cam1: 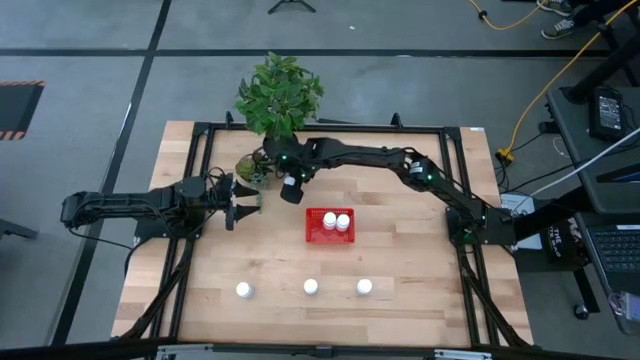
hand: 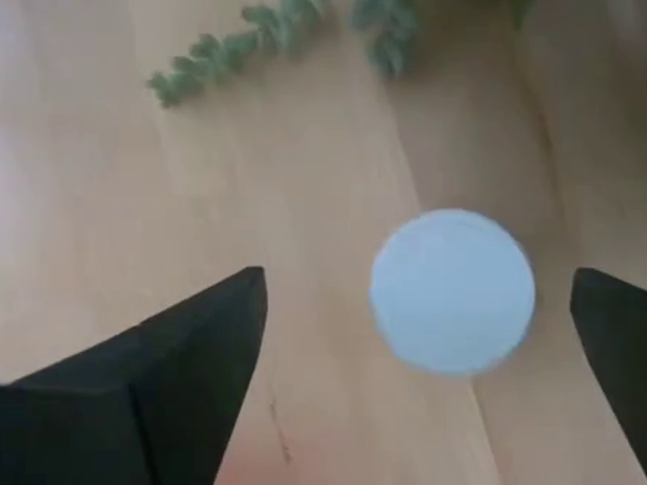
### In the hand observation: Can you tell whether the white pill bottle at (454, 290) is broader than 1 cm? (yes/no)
yes

